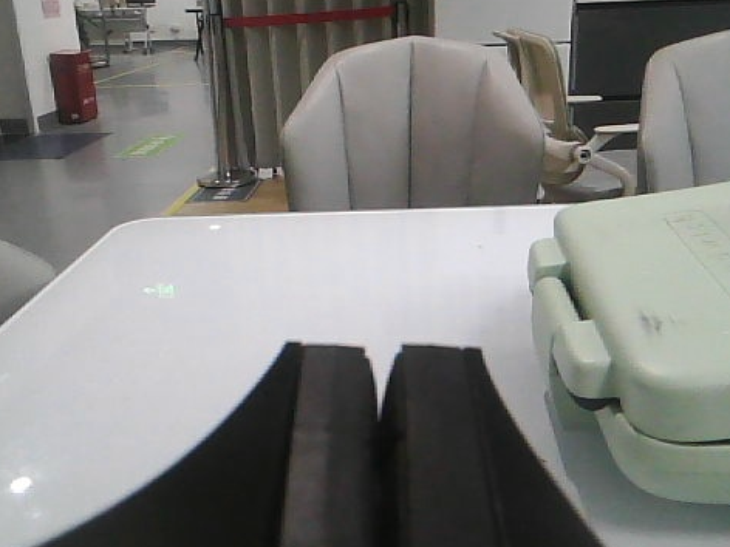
I'd like to know the distance between the maker at pixel 707,323 and the point at 348,116.
1) 27.8 in
2) 115.9 in
3) 72.0 in
4) 44.7 in
4) 44.7 in
Okay, the point at 345,311 versus the maker at pixel 707,323: which one's closer to the camera?
1) the maker at pixel 707,323
2) the point at 345,311
1) the maker at pixel 707,323
Is the camera more than 14 in away from the point at 619,224?
1) Yes
2) No
1) Yes
